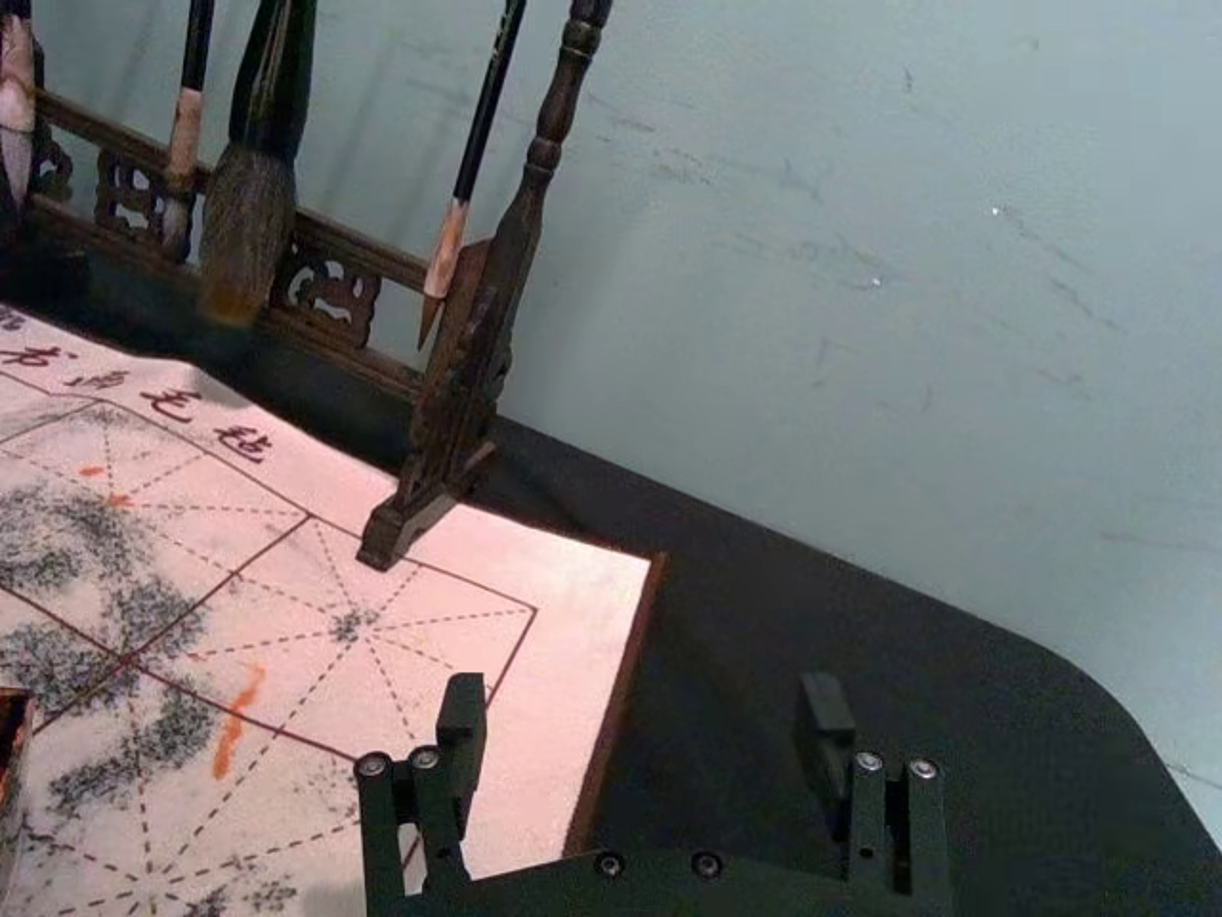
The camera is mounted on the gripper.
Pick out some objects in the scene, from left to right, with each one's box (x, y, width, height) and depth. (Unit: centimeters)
- white calligraphy felt mat: [0, 308, 651, 609], 23.3 cm
- dark wooden brush stand: [29, 0, 582, 569], 31.3 cm
- calligraphy brush: [162, 0, 52, 262], 29.4 cm
- calligraphy brush: [200, 0, 117, 329], 27.8 cm

